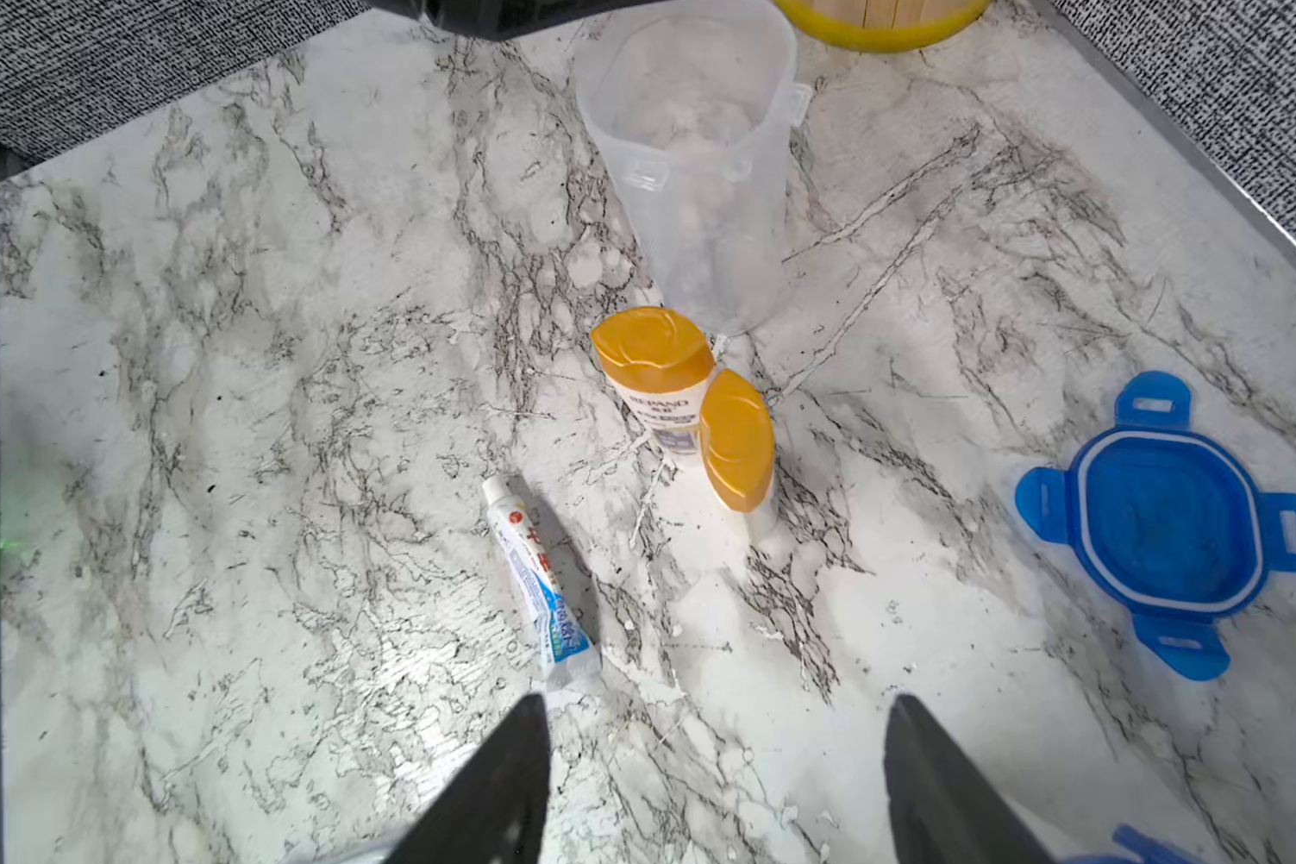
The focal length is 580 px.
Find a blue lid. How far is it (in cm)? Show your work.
Location: (1163, 515)
Edges: (1107, 591), (1234, 459)
Size in pixels = √((1234 - 1107)² + (591 - 459)²) = 183 px
Actual size ≈ 8.7 cm
Distance = focal length · actual size / size in pixels = 580 · 8.7 / 183 = 27.6 cm
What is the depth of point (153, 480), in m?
0.335
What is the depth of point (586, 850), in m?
0.254
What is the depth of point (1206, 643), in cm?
25.3
